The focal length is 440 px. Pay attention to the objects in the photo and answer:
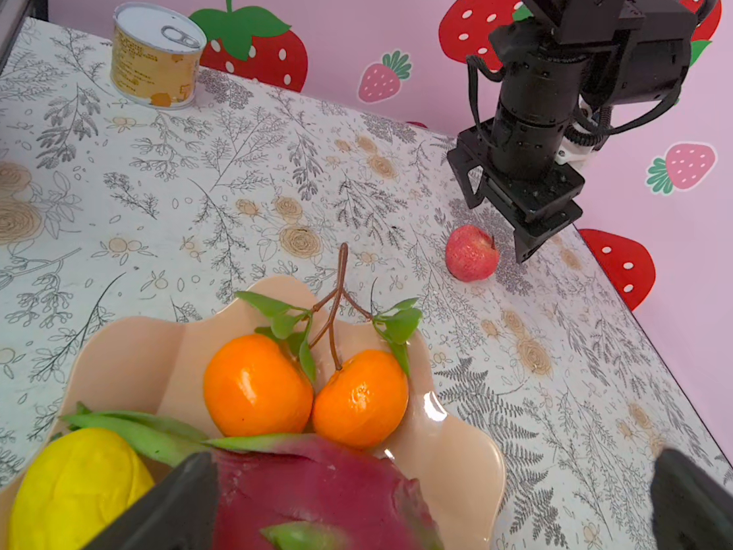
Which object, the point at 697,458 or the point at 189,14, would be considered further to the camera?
the point at 189,14

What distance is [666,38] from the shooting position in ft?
0.713

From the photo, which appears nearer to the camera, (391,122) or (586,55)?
(586,55)

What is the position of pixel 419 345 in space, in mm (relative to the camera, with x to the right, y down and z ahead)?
(40, 45, 316)

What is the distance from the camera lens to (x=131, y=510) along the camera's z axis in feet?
0.285

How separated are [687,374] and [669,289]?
110 mm

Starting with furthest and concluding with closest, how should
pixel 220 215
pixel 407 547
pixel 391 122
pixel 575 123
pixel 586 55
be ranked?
pixel 391 122 → pixel 220 215 → pixel 575 123 → pixel 586 55 → pixel 407 547

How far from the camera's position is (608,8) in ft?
0.680

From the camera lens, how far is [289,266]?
0.407m

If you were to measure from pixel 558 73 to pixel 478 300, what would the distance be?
26.8cm

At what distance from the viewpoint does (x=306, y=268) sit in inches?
16.24

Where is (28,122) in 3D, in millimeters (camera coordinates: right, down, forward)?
(-265, -118, 392)

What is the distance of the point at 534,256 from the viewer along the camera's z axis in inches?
22.71

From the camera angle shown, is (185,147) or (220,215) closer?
(220,215)

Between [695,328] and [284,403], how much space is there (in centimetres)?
56.8

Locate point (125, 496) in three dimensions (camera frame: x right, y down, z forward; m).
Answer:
(-0.091, 0.079, 0.200)

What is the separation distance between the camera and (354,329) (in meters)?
0.319

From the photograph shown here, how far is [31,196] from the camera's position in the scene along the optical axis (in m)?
0.355

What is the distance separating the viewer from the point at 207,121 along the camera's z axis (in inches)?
18.76

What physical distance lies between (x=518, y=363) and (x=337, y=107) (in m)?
0.388

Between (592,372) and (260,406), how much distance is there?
0.387 m

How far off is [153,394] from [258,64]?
47.5 centimetres

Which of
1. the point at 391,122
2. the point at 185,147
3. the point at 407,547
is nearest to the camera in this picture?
the point at 407,547
